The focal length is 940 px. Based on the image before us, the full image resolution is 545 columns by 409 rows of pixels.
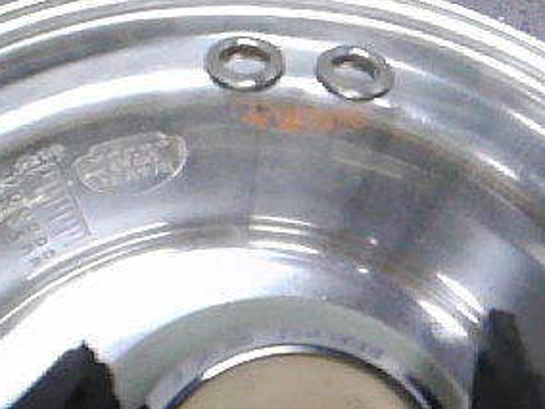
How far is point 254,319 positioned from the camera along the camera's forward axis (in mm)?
213

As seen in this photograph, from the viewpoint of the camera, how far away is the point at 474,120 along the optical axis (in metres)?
0.20

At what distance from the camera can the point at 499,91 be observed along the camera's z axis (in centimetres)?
19.3

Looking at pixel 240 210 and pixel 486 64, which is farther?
pixel 240 210

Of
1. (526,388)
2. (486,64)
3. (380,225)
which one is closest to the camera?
(526,388)

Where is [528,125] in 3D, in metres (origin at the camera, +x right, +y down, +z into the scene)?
(0.053, -0.016, 0.193)

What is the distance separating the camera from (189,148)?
0.21 metres

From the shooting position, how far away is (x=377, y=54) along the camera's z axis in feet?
0.64

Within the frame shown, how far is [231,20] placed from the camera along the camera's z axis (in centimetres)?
19.5

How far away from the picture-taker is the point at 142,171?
210mm

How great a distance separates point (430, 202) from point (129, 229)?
69 millimetres

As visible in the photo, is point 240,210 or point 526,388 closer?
point 526,388

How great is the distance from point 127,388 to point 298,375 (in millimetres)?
32

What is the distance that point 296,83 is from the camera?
0.20 m

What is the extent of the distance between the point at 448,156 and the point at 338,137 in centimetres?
2.4

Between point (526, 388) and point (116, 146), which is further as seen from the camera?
point (116, 146)

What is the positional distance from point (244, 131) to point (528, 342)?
79 mm

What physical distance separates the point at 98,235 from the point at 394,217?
0.222 feet

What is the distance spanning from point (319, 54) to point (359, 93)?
0.01 meters

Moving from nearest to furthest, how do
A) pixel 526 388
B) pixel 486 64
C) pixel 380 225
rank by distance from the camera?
1. pixel 526 388
2. pixel 486 64
3. pixel 380 225

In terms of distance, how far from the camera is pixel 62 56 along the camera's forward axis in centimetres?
19.2

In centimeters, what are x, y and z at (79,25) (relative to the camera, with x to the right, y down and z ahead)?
(-3.8, -3.5, 19.0)

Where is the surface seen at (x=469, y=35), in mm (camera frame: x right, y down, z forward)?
(40, -35, 192)
